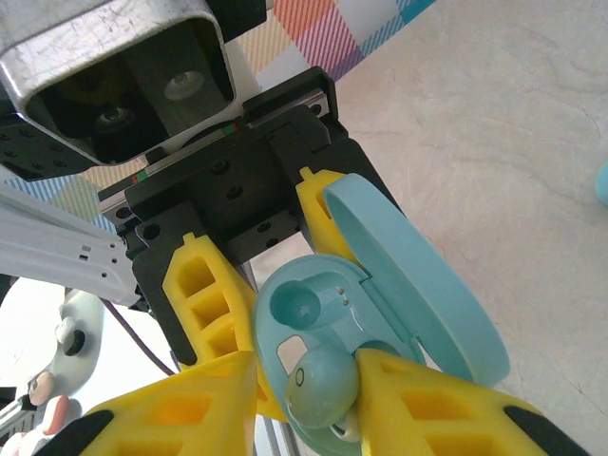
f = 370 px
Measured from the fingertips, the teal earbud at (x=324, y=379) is 1.3 cm away.
